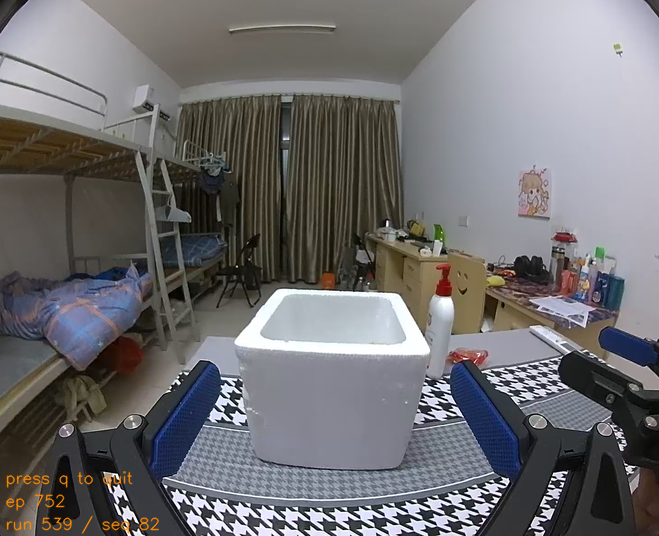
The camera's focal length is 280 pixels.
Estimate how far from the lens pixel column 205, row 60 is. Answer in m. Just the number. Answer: 2.67
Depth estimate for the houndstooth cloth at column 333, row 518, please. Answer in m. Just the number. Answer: 0.19
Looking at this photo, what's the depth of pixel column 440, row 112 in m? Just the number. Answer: 2.52
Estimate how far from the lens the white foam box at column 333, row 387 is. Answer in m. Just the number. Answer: 0.23
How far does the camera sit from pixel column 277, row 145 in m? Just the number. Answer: 3.64
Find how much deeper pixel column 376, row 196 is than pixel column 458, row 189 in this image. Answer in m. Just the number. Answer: 1.55
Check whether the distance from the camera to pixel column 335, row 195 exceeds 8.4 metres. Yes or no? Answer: no
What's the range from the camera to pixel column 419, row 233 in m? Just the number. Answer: 3.08
